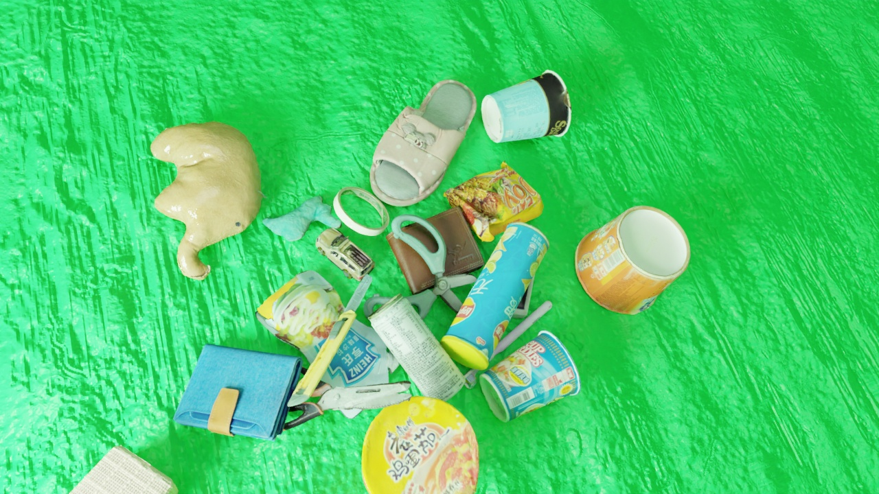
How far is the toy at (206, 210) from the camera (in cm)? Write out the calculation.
Opposite edges: (204, 122), (204, 278)
Actual size ≈ 21.3 cm
Size in the image = 278 - 122 = 156 px
Focal length ≈ 630 px
Depth = focal length * actual size / size in the image = 630 * 21.3 / 156 = 86.0 cm
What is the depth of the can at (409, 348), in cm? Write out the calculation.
Opposite edges: (382, 304), (451, 398)
Actual size ≈ 15.3 cm
Size in the image = sqrt((451 - 382)^2 + (398 - 304)^2) = 117 px
Depth = focal length * actual size / size in the image = 630 * 15.3 / 117 = 82.4 cm
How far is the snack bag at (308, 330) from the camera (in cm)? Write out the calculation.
Opposite edges: (305, 271), (342, 388)
Actual size ≈ 16.3 cm
Size in the image = sqrt((342 - 305)^2 + (388 - 271)^2) = 123 px
Depth = focal length * actual size / size in the image = 630 * 16.3 / 123 = 83.5 cm
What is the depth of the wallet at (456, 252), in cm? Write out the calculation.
Opposite edges: (398, 264), (473, 234)
Actual size ≈ 11.9 cm
Size in the image = sqrt((473 - 398)^2 + (264 - 234)^2) = 81 px
Depth = focal length * actual size / size in the image = 630 * 11.9 / 81 = 92.6 cm
